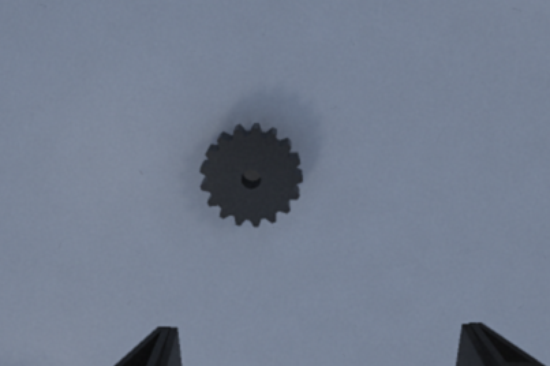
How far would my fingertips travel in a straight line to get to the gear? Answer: 12.1 cm
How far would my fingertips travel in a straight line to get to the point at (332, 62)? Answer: 14.7 cm
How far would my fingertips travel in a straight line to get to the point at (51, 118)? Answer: 18.3 cm
